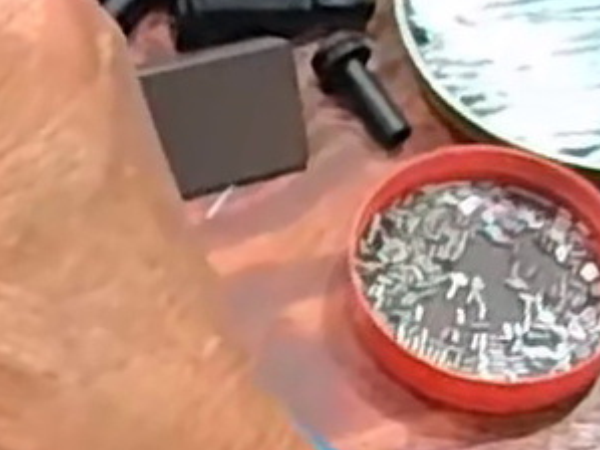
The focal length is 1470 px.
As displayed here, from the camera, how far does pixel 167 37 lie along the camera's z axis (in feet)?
1.600

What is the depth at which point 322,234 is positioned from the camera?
1.440 ft

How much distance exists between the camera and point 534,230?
44.1 cm

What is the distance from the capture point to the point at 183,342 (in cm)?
17.9

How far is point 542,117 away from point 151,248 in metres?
0.306

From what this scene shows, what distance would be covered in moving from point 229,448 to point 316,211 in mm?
267

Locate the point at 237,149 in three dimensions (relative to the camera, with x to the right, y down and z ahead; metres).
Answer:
(-0.019, -0.023, 0.453)

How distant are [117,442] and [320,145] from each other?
0.298 m

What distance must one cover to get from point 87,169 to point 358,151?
0.938ft

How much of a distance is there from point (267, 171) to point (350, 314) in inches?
2.22

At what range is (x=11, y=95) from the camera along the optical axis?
17.6cm

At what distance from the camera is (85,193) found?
176 millimetres

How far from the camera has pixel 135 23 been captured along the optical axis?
488 mm

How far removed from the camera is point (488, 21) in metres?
0.493

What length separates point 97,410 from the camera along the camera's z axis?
0.169 meters

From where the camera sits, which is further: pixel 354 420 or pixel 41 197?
pixel 354 420

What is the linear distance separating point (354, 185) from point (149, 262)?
274 mm

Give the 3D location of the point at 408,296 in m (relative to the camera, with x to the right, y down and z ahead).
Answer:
(0.031, 0.021, 0.423)

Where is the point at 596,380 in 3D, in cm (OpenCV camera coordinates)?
(8.4, 4.4, 41.3)
